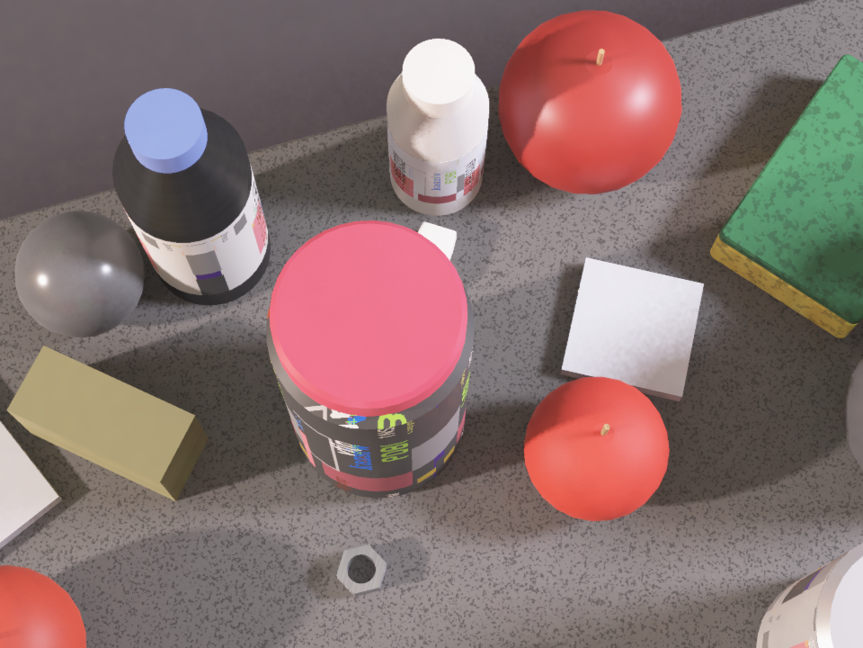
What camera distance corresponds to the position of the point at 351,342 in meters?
0.522

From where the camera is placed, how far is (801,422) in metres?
0.672

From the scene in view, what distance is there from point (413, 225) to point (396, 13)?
0.477 metres

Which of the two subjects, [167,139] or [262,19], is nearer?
[167,139]

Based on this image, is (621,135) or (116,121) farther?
(116,121)

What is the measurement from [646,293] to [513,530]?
0.412 feet

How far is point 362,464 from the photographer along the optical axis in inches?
23.24

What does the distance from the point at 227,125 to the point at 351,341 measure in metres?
0.135

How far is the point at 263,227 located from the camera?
2.180 ft

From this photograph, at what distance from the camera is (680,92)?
665mm

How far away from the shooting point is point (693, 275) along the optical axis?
2.274ft

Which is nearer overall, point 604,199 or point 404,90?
point 404,90

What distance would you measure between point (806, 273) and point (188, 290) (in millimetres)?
279

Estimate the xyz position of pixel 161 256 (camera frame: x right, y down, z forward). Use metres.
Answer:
(-0.116, -0.029, 0.633)

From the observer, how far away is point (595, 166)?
65.1 cm

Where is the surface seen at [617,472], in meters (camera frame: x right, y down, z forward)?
(0.077, 0.061, 0.609)

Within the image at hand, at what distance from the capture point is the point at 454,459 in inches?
26.20
